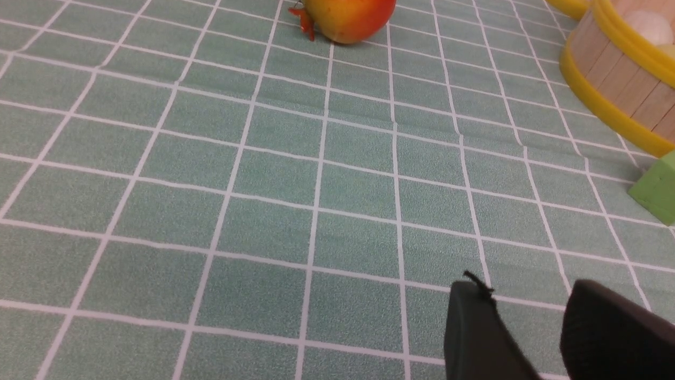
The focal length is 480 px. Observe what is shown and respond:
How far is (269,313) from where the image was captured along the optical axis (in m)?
0.22

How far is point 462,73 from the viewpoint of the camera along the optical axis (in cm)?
41.0

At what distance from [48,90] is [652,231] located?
393 millimetres

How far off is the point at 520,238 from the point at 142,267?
0.21m

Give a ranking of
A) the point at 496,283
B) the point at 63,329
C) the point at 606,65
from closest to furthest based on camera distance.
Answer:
the point at 63,329
the point at 496,283
the point at 606,65

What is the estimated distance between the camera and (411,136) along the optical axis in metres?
0.34

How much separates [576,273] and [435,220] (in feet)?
0.28

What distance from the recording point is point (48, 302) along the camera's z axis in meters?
0.20

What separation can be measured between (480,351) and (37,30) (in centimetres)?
35.5

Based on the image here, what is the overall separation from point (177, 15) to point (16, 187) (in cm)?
19.2

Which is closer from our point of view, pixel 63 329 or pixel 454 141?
pixel 63 329

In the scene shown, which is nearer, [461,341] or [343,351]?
[461,341]

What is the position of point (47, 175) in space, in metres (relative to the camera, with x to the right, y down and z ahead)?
(-0.147, -0.007, 0.248)

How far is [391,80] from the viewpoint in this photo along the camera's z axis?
38.0cm

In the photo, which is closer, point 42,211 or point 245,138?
point 42,211

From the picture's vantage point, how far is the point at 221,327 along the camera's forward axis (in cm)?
21.4

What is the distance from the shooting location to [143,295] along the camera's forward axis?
0.708ft

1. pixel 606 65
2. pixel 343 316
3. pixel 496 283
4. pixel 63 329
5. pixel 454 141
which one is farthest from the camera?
pixel 606 65

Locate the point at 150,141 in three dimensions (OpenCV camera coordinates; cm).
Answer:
(-10.7, -2.8, 27.9)

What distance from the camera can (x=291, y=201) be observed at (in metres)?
0.27

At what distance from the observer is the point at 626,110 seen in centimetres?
39.0

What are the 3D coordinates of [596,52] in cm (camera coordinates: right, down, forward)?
(21.7, -11.5, 40.9)

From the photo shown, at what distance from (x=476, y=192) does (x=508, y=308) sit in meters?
0.08
